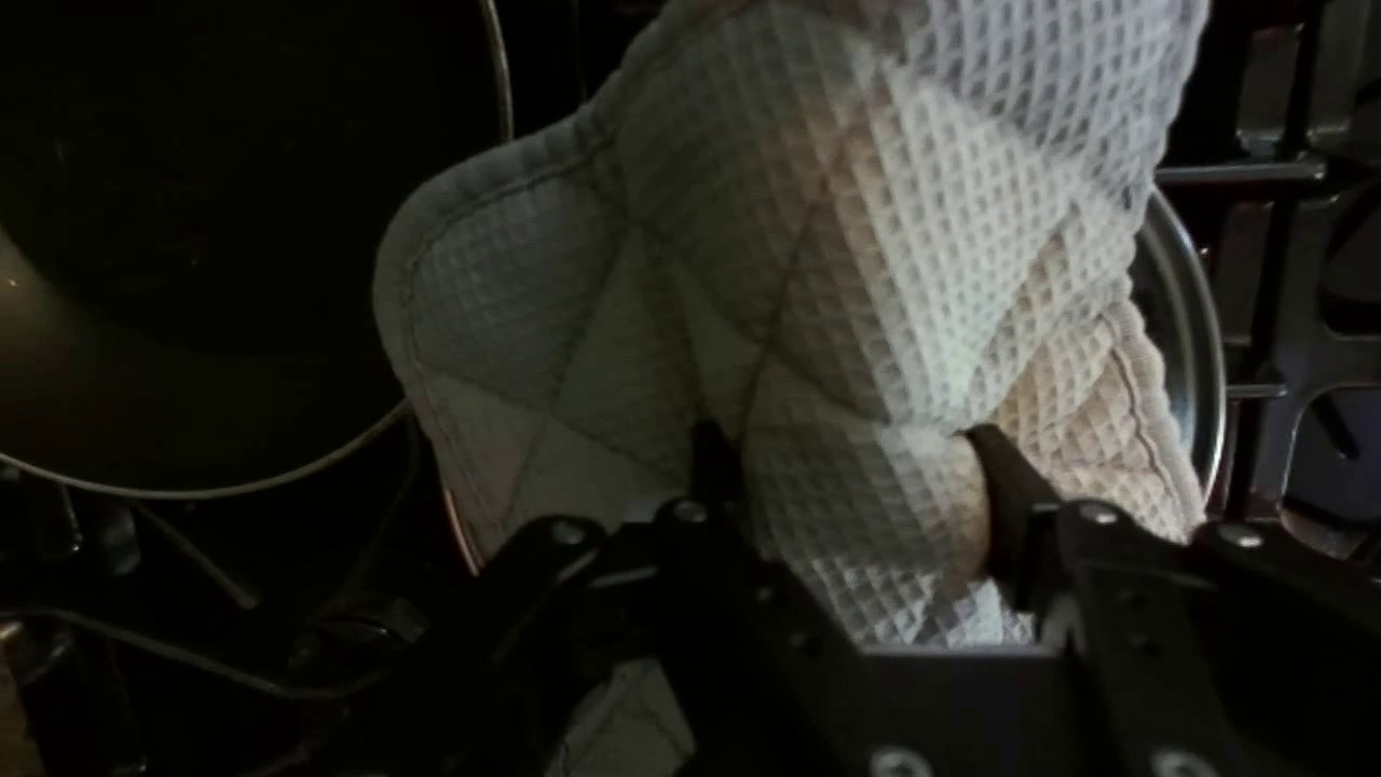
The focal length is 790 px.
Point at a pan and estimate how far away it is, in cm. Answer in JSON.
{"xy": [217, 282], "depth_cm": 24.1}
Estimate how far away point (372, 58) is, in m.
0.220
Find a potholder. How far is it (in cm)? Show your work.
Location: (647, 356)
Edges: (377, 322), (1140, 322)
Size in the image = 1140 - 377 = 763 px
Actual size: about 15.8 cm
Distance = focal length * actual size / size in the image = 790 * 15.8 / 763 = 16.4 cm
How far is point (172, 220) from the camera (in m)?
0.236
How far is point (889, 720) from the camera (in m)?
0.075
